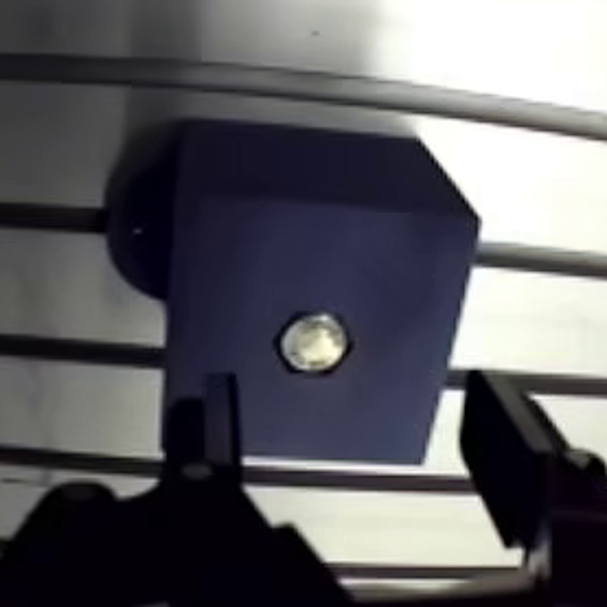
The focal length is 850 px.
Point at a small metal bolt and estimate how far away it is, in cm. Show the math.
Location: (316, 338)
Opposite edges: (279, 344), (349, 344)
Apparent span = 349 - 279 = 70 px
Actual span ≈ 1.8 cm
Depth = focal length × actual span / apparent span = 850 × 1.8 / 70 = 21.9 cm
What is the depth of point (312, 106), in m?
0.252
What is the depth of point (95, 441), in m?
0.314
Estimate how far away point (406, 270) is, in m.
0.200
